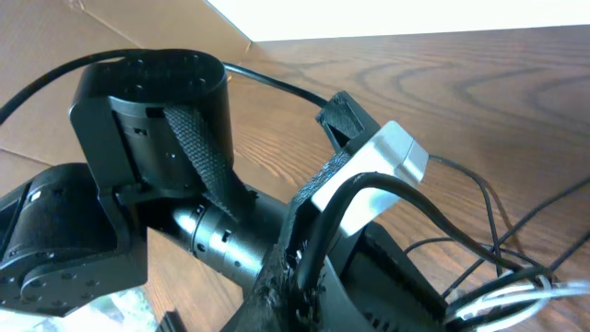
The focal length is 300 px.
**Question:** How far does the camera sit from the surface at 282,289? Tell me briefly.
**Answer:** Close to 2.6 inches.

**Question:** How far does the camera sit from the surface at 464,54? Tell me briefly.
**Answer:** Close to 18.1 inches.

**Question:** How far does the camera sit from the surface at 88,266? Tell me briefly.
**Answer:** Close to 5.9 inches.

**Question:** How far does the camera sit from the surface at 97,125? Tell me briefly.
**Answer:** Close to 5.0 inches.

**Question:** How far does the camera sit from the surface at 172,228? Tell me briefly.
**Answer:** Close to 6.9 inches.

**Question:** How far does the camera sit from the surface at 365,70? Tell me briefly.
**Answer:** Close to 23.2 inches.

**Question:** What's the depth of the surface at 537,234 in this frame? Tell me briefly.
**Answer:** Its depth is about 12.6 inches.

